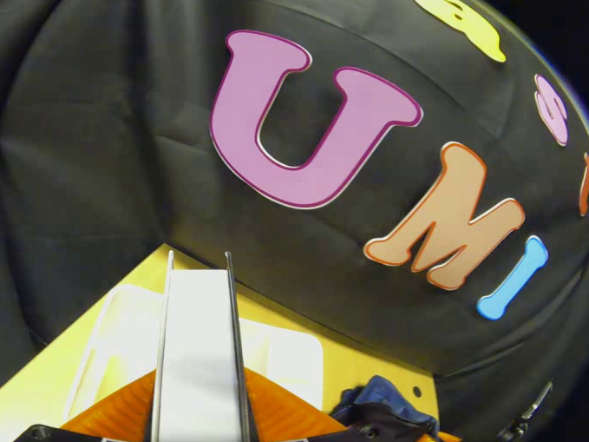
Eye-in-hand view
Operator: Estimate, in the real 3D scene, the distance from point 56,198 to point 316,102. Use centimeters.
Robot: 43.3 centimeters.
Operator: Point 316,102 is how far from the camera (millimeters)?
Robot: 305 millimeters.
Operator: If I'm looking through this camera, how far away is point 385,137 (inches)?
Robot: 12.3 inches.
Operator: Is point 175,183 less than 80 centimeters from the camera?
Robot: Yep.
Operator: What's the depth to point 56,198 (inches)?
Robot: 13.2 inches.
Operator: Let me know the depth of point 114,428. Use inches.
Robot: 2.2 inches.
